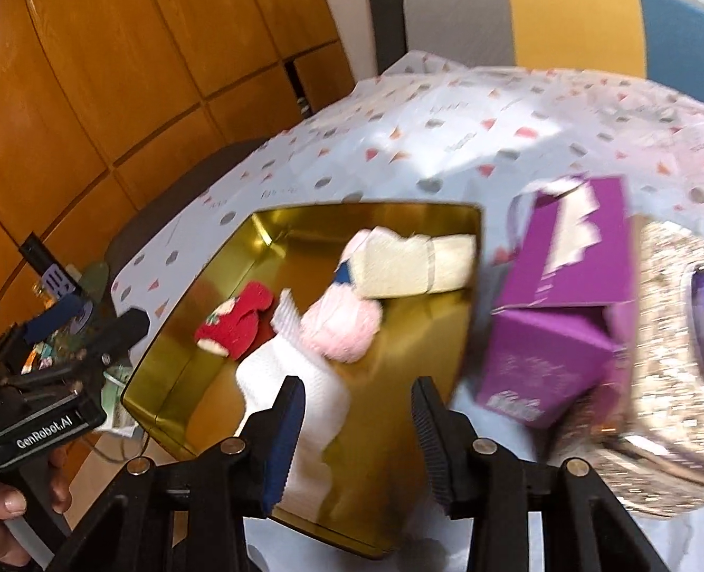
(1) Along the viewing direction, how far away is point 302,89, in inches? Return JSON.
Solution: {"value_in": 46.6}
(2) Estimate how far from the lens point 458,421 is. Report lengths in inches. Return JSON.
Solution: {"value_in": 3.4}
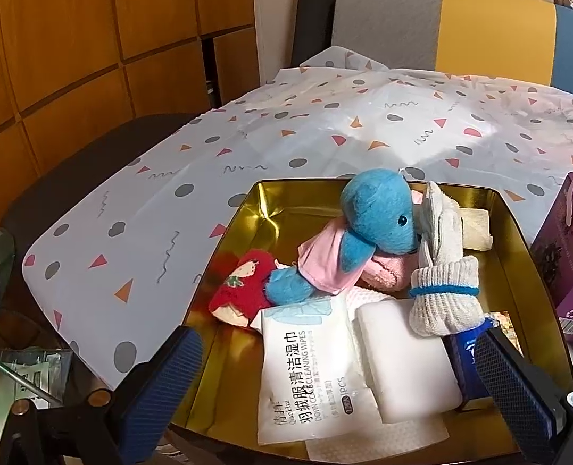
(3) Along the viewing direction, how far away is point 377,340, in inches? Return JSON.
Solution: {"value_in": 8.8}
(4) Estimate how far from the lens point 102,440 is. Report lengths in inches. Return JSON.
Solution: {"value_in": 2.1}
